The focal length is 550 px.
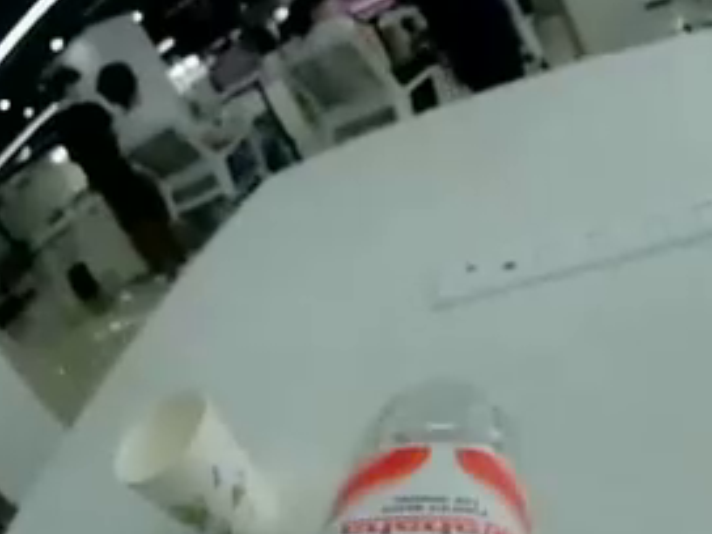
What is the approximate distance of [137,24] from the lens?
5061mm

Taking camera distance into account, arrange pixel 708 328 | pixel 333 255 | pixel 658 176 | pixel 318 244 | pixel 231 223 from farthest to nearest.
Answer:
pixel 231 223 > pixel 318 244 > pixel 333 255 > pixel 658 176 > pixel 708 328

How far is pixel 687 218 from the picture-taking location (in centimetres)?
34.9

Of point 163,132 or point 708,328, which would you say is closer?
point 708,328

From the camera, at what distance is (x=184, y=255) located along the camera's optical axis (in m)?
3.468

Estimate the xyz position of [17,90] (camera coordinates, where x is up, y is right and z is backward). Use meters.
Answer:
(1.827, -3.339, -4.551)

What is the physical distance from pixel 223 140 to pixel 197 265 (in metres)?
2.104

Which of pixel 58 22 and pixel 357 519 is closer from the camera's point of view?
pixel 357 519

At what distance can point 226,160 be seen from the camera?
2772 mm

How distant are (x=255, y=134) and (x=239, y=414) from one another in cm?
301.8

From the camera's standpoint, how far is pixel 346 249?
0.586 meters

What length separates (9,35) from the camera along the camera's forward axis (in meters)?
3.817

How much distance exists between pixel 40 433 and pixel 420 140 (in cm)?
174.3

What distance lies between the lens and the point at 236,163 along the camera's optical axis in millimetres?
2891

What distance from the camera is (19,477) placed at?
1589 mm

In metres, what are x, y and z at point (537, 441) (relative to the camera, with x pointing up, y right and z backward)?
(-0.087, 0.091, -0.259)

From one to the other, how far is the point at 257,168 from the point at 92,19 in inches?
135.06

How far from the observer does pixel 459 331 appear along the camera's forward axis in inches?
14.63

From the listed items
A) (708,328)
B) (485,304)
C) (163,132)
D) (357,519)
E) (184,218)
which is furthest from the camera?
(184,218)

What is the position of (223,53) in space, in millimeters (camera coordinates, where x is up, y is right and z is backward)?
(1335, -829, -3216)

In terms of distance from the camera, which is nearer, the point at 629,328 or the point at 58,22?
the point at 629,328

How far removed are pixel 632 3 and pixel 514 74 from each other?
2.701 ft

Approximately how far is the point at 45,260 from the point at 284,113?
8.914ft
